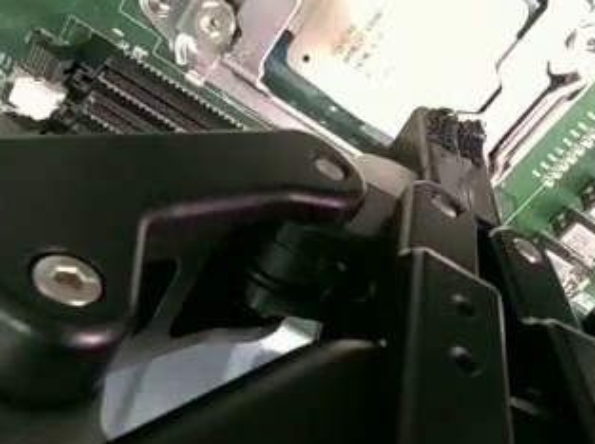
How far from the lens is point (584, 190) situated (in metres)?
0.192

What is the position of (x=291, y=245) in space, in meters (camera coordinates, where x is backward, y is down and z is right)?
(-0.114, 0.004, -0.001)

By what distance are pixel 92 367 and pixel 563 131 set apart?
0.144m

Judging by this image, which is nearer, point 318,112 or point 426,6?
point 426,6

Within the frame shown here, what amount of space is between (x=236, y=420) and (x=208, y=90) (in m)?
0.128

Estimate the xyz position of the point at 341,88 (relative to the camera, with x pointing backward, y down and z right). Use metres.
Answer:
(-0.178, -0.031, 0.010)

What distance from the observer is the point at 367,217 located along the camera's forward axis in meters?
0.125

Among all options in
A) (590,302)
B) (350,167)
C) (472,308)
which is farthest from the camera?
(590,302)

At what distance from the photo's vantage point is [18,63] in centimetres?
19.5

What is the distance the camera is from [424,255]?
105 millimetres

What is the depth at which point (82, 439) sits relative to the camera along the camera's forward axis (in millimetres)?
75

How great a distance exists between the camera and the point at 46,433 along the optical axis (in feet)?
0.241

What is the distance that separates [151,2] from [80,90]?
0.026m

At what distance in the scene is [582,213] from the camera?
0.634 ft

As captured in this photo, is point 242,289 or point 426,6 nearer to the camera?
point 242,289

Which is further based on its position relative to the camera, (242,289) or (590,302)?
(590,302)

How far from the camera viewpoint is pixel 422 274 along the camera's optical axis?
3.96 inches

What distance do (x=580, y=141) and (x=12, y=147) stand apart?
0.460 feet

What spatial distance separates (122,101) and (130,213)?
0.110 m

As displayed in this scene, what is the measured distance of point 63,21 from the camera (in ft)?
0.617

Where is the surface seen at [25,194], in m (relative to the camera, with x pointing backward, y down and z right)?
(-0.085, -0.003, -0.029)

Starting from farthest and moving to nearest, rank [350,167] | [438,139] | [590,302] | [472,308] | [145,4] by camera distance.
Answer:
[590,302], [145,4], [438,139], [350,167], [472,308]

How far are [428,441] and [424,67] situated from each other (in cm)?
11.7
